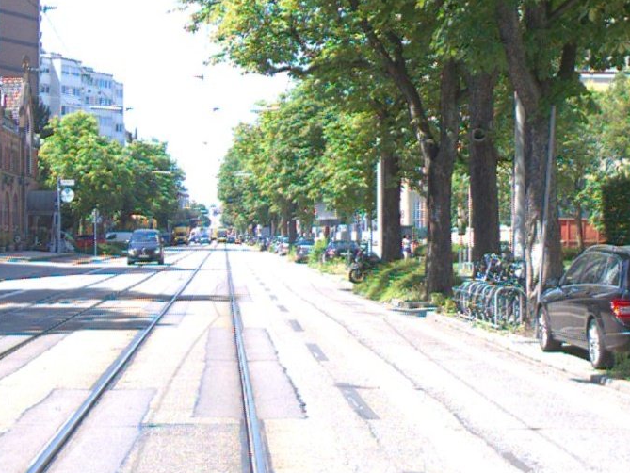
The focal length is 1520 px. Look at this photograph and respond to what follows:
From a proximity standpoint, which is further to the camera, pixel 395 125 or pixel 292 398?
pixel 395 125

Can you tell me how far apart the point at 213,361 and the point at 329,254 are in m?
48.7

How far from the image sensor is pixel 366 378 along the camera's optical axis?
1624 cm

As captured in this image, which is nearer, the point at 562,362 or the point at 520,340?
the point at 562,362

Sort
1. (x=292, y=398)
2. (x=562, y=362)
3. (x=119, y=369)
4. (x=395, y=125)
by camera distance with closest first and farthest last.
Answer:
1. (x=292, y=398)
2. (x=119, y=369)
3. (x=562, y=362)
4. (x=395, y=125)

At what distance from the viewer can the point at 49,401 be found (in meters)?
13.8

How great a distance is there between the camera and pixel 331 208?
7165cm

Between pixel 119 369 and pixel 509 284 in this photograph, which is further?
pixel 509 284

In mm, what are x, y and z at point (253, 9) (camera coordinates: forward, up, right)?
(38711, 5504, -1576)

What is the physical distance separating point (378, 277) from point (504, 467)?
106 feet

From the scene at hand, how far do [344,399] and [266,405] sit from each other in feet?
2.75

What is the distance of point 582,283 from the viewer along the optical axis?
19928 millimetres

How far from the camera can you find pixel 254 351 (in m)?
20.1

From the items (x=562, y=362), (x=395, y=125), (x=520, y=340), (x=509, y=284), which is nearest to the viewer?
(x=562, y=362)

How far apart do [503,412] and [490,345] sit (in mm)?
8991

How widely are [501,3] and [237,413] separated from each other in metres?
12.3

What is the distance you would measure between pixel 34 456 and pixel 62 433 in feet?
4.25

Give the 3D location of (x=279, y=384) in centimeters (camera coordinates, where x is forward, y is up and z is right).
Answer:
(1544, -143, -37)

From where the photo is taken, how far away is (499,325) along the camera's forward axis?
83.1ft

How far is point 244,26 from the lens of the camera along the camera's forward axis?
38605mm

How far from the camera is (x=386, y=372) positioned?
1684 cm

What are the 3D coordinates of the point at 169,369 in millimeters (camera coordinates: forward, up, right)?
(17159, -1432, -1641)

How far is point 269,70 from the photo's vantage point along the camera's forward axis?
44.2 meters
